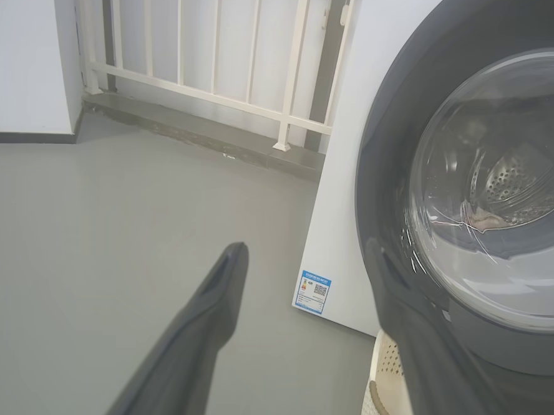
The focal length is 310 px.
Seen from the camera, the white railing located at (217, 51) lies at a depth of 1.32 m.
The estimated distance from the white railing located at (217, 51) to the surface at (530, 145) is 1.26 m.
In the comparison between the surface at (213, 199) and the surface at (4, 126), the closer to the camera is the surface at (213, 199).
The surface at (530, 145) appears at a camera distance of 0.42 m.
The range from the camera to the surface at (19, 22) is 1.13 m.
Going straight from the surface at (128, 272) to the surface at (395, 13) covers 0.76 m.
Taking the surface at (395, 13) as the reference, the surface at (128, 272) is farther away by 0.37 m.
The vector from the surface at (19, 22) to the surface at (4, 126) has a length of 0.41 m.
